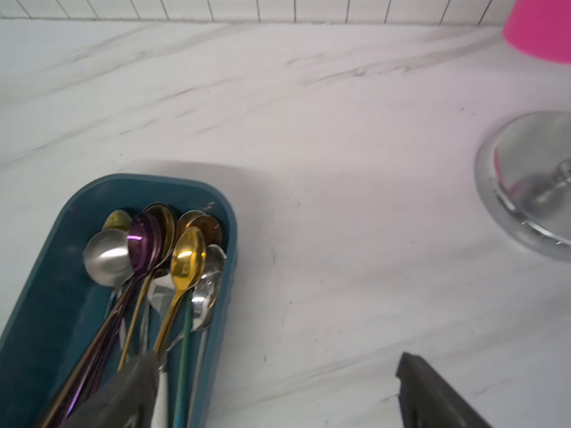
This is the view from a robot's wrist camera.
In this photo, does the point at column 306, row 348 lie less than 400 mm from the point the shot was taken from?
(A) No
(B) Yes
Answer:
B
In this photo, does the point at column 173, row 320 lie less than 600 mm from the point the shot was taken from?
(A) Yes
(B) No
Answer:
A
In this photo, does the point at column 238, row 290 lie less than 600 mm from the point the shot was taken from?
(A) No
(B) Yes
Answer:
B
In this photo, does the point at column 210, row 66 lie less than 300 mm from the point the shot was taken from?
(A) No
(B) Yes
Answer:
A
